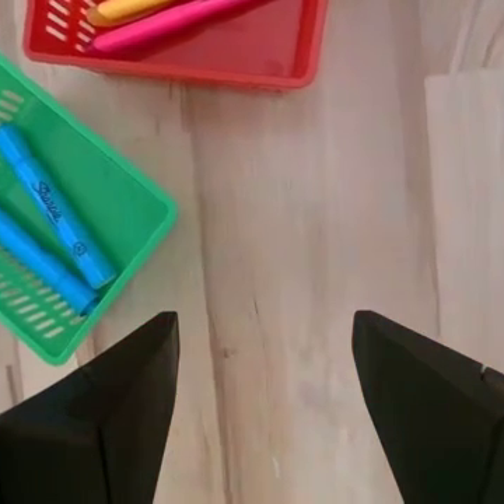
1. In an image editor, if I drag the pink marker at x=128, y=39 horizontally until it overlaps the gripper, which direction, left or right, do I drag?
Right.
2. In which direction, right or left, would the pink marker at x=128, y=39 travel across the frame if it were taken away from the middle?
Left.
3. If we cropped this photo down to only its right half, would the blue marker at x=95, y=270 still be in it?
No.
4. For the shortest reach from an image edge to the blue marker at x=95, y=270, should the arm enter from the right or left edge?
Left.
